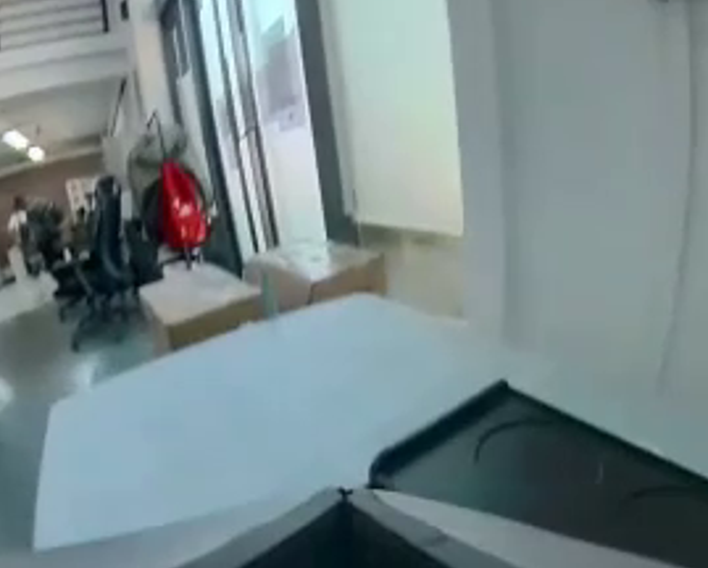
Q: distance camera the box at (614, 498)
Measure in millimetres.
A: 200 mm
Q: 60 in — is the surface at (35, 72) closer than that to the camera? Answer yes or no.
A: no
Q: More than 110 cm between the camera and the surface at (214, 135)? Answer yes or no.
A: yes
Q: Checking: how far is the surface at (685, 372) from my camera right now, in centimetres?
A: 47.7 cm
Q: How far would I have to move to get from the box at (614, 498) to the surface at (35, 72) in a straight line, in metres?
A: 5.215 m
